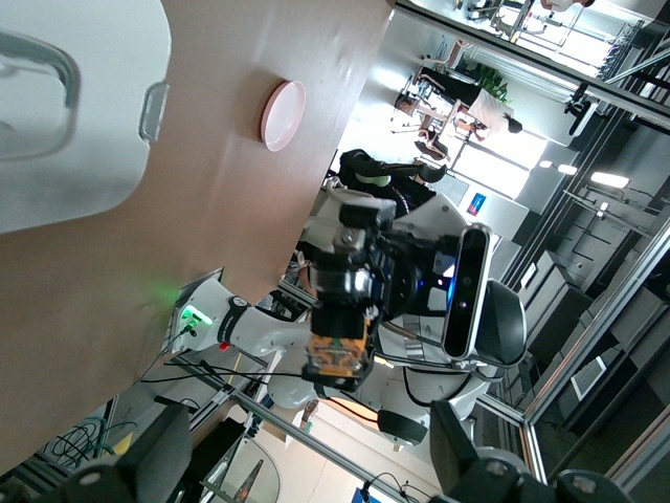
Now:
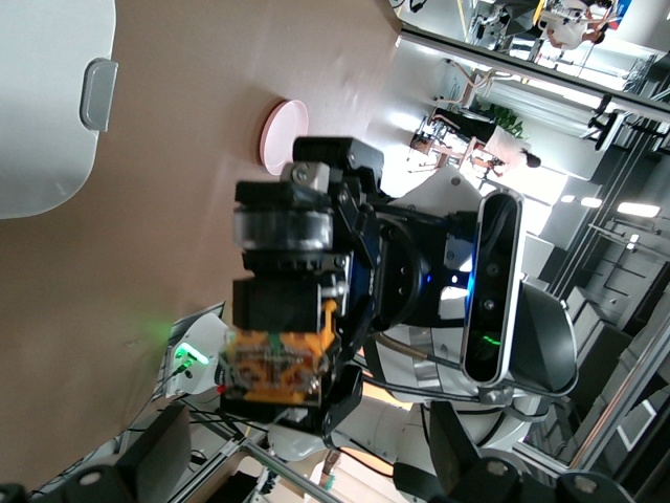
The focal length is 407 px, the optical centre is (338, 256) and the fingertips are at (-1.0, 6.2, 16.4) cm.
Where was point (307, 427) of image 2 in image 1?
[343, 387]
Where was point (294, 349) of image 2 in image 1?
[348, 347]
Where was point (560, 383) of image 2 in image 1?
[511, 357]
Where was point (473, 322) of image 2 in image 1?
[451, 316]
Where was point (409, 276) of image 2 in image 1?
[409, 284]
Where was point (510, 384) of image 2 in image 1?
[475, 358]
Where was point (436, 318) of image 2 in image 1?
[425, 309]
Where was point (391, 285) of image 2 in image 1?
[395, 290]
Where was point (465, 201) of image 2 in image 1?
[450, 225]
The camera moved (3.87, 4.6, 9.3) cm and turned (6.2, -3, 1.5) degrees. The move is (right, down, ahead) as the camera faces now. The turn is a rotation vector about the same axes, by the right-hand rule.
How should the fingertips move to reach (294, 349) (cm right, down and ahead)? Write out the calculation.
Same point in image 1: (348, 347)
Lens distortion: small
Without the rotation = (348, 347) rotated by (-6.2, 3, -1.5) degrees = (373, 394)
Shift in x = 373 - 294 = 79 px
Pixels from centre = 373 - 338 = 35 px
Depth = (focal length * move right - pixels from centre * move ahead) / shift = (407 * 3.87 - 35 * 9.3) / 79 = (1575.09 - 325.5) / 79 = 1249.59 / 79 = 15.8 cm
Right of the camera = (x - centre x) * depth / focal length = (294 - 338) * 15.8 / 407 = -1.7 cm
Down from the camera = (y - centre y) * depth / focal length = (349 - 256) * 15.8 / 407 = 3.6 cm
Offset = (right, down, depth) - fingertips = (-1.7, 3.6, 15.8) - (-1.0, 6.2, 16.4) = (-0.7, -2.6, -0.6) cm
Between the fingers? no
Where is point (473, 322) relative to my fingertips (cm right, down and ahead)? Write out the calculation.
Same point in image 1: (451, 316)
Lens distortion: small
Without the rotation = (451, 316) rotated by (-6.2, 3, -1.5) degrees = (479, 360)
Shift in y = 360 - 322 = 38 px
Pixels from centre = 360 - 256 = 104 px
Depth = (focal length * move down - pixels from centre * move ahead) / shift = (407 * 4.6 - 104 * 9.3) / 38 = (1872.2 - 967.2) / 38 = 905 / 38 = 23.8 cm
Right of the camera = (x - centre x) * depth / focal length = (473 - 338) * 23.8 / 407 = 7.9 cm
Down from the camera = (y - centre y) * depth / focal length = (322 - 256) * 23.8 / 407 = 3.9 cm
Offset = (right, down, depth) - fingertips = (7.9, 3.9, 23.8) - (-1.0, 6.2, 16.4) = (8.9, -2.3, 7.4) cm
Between the fingers? no
